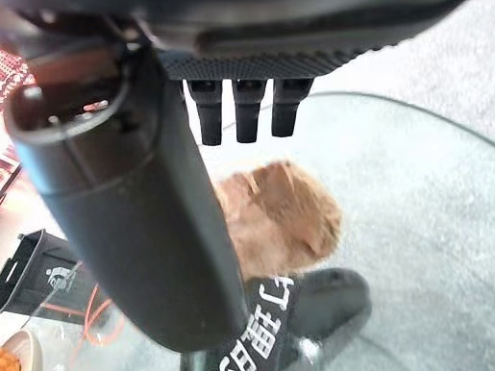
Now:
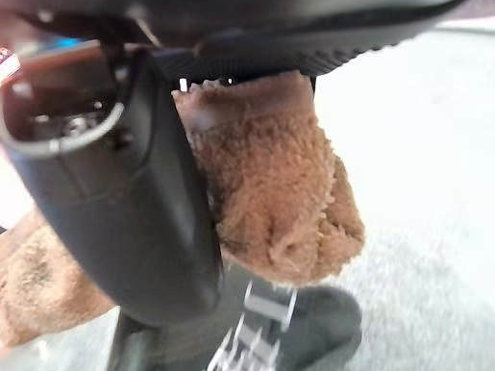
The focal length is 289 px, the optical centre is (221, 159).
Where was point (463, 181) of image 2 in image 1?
[457, 165]
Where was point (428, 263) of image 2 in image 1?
[425, 241]
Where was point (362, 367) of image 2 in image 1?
[374, 332]
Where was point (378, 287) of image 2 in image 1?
[384, 265]
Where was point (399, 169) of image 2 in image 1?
[400, 157]
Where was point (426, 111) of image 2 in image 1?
[424, 99]
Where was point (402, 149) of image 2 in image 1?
[403, 138]
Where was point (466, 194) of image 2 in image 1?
[459, 177]
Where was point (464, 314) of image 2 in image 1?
[456, 283]
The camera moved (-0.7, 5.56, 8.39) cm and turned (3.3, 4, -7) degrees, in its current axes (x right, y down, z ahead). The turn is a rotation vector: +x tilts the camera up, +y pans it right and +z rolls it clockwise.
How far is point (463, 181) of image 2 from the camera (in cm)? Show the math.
Same point in image 1: (457, 165)
Lens distortion: small
Corrected for the turn = (457, 165) rotated by (-3.3, -4, 7) degrees = (423, 207)
Disparity in x = 423 − 463 = -40 px
Pixels from centre = 423 − 221 = 202 px
Depth = (focal length × move right − pixels from centre × move ahead) / disparity = (289 × (-0.7) − 202 × 8.39) / (-40) = (-202.3 − 1694.78) / (-40) = -1897.08 / (-40) = 47.4 cm
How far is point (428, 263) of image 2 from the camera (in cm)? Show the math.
Same point in image 1: (425, 241)
Lens distortion: small
Corrected for the turn = (425, 241) rotated by (-3.3, -4, 7) degrees = (388, 278)
Disparity in x = 388 − 428 = -40 px
Pixels from centre = 388 − 221 = 167 px
Depth = (focal length × move right − pixels from centre × move ahead) / disparity = (289 × (-0.7) − 167 × 8.39) / (-40) = (-202.3 − 1401.13) / (-40) = -1603.43 / (-40) = 40.1 cm
